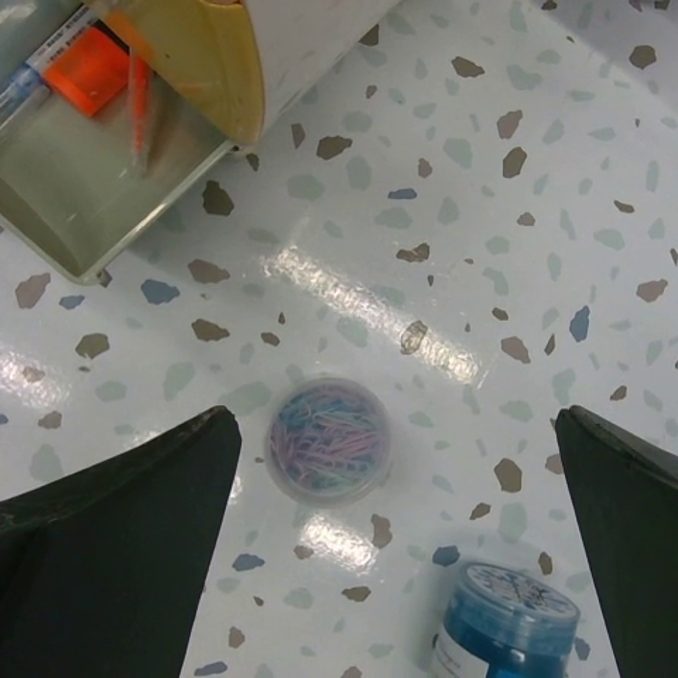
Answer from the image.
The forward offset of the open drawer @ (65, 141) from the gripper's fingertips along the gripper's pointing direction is 15.4cm.
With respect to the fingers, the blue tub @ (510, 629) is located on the right.
